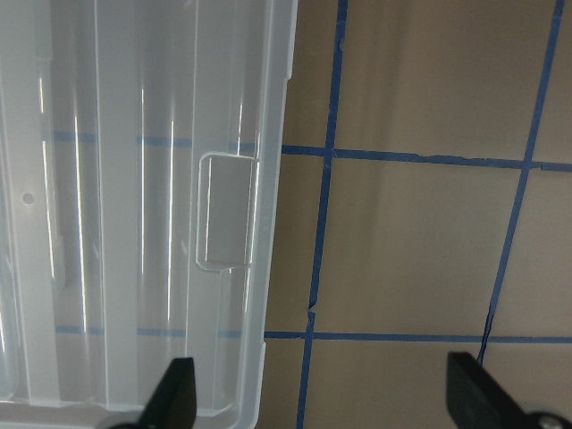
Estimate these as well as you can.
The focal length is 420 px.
Estimate the camera's range to point x=360, y=164. I need it in inches.
Answer:
~18.9 in
Length of the straight line joining point x=227, y=245 and point x=327, y=285, in inches?
Answer:
~5.3 in
please estimate depth for point x=542, y=103
I need it in inches.
Answer:
~18.6 in
What's the depth of point x=327, y=285 in this frame, in inches?
Answer:
~20.5 in
How far from the camera would you say point x=557, y=355 is, in inches?
Answer:
~22.9 in
Let me know the depth of point x=227, y=245. I need it in inches.
Answer:
~19.3 in
What's the distance from my viewpoint to point x=184, y=395, in inches?
Answer:
~5.1 in
Report the depth value at point x=537, y=249. I need it in inches.
Answer:
~20.8 in
